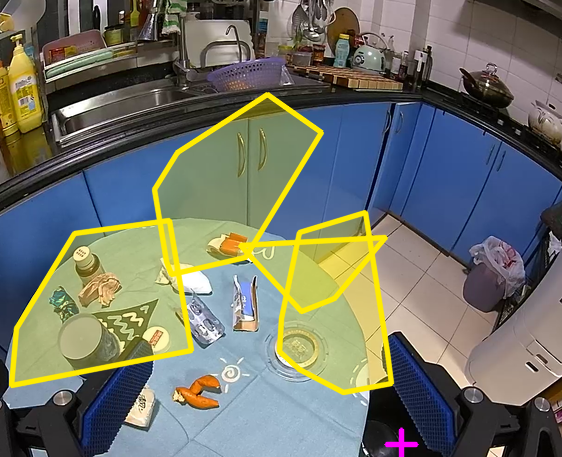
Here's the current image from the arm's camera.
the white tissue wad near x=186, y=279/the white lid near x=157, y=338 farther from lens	The white tissue wad
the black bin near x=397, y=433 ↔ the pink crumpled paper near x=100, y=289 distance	0.734 m
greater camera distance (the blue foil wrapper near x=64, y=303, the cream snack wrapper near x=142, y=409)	The blue foil wrapper
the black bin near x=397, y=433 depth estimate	0.538 m
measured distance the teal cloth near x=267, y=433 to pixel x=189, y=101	0.625 m
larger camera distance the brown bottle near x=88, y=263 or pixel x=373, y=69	Pixel x=373, y=69
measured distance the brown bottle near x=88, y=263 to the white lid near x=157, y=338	0.162 m
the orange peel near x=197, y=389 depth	0.283 m
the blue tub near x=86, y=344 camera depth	0.265 m
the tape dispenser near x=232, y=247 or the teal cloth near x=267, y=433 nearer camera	The teal cloth
